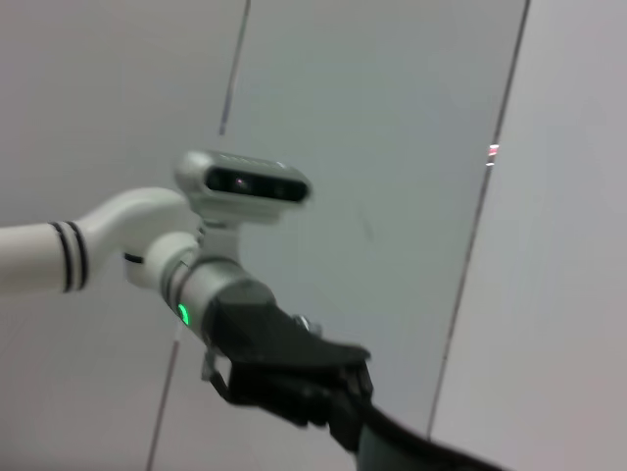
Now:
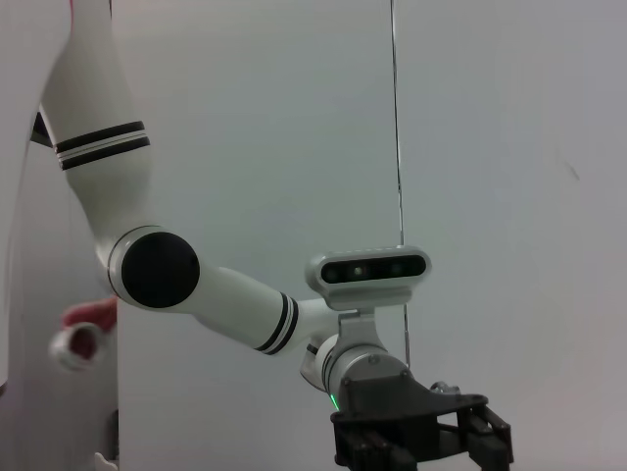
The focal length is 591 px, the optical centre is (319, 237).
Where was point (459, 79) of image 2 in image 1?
[299, 112]
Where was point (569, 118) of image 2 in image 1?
[385, 181]
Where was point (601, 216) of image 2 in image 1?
[383, 277]
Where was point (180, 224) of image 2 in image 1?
out of view
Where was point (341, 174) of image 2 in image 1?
[154, 169]
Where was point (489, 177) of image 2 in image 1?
[299, 214]
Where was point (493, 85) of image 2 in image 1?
[328, 128]
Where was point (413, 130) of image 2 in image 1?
[241, 147]
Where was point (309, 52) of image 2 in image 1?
[153, 28]
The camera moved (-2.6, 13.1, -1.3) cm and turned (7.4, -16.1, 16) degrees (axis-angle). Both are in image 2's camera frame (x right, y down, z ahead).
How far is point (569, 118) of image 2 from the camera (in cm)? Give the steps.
Same point in image 1: (385, 181)
Lens distortion: small
Corrected for the turn = (385, 181) rotated by (-7.4, 16.1, -16) degrees = (551, 214)
Shift in y = 214 - 118 = 96 px
Pixels from centre = 214 - 237 = -23 px
Depth = (focal length × move down - pixels from centre × move ahead) / shift = (591 × 13.1 - (-23) × (-1.3)) / 96 = (7742.1 - 29.9) / 96 = 7712.2 / 96 = 80.3 cm
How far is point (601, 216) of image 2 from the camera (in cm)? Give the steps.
Same point in image 1: (383, 277)
Lens distortion: small
Corrected for the turn = (383, 277) rotated by (-7.4, 16.1, -16) degrees = (583, 315)
Shift in y = 315 - 216 = 99 px
Pixels from centre = 315 - 237 = 78 px
Depth = (focal length × move down - pixels from centre × move ahead) / shift = (591 × 13.1 - 78 × (-1.3)) / 99 = (7742.1 - (-101.4)) / 99 = 7843.5 / 99 = 79.2 cm
